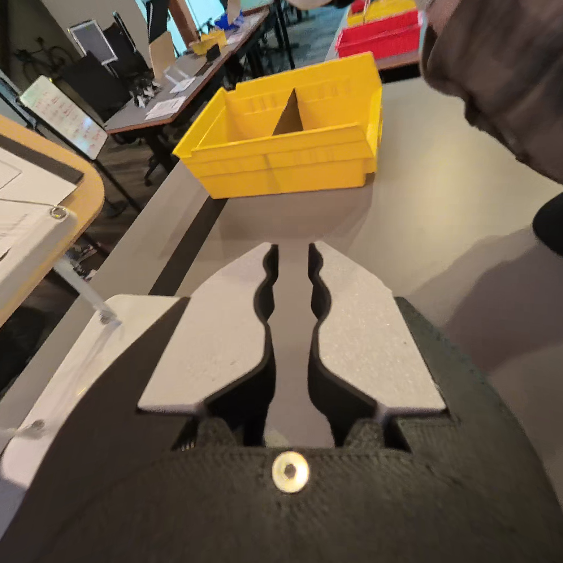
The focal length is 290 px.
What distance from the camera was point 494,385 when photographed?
0.771ft

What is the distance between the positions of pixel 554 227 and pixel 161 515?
0.383 meters

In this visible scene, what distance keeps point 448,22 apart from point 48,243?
351mm

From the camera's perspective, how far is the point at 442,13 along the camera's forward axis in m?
0.192

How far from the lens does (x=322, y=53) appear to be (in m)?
3.853

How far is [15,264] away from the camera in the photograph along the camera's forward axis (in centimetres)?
22.8

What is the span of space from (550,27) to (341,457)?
293 millimetres

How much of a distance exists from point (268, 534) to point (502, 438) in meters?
0.048

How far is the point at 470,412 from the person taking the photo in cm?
6.1

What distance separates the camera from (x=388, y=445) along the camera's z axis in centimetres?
6.3

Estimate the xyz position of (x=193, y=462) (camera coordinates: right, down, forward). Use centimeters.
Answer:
(-1.5, 3.1, 5.2)

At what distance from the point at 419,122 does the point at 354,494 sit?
1.831 ft

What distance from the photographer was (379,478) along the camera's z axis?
4.9 cm

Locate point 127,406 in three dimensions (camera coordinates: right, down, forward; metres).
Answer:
(-0.033, 0.027, 0.065)

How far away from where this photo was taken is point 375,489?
0.048 metres

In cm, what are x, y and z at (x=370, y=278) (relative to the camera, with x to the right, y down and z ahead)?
(3.2, -0.1, 10.1)

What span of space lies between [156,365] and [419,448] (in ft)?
0.199

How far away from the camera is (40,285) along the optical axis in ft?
8.490
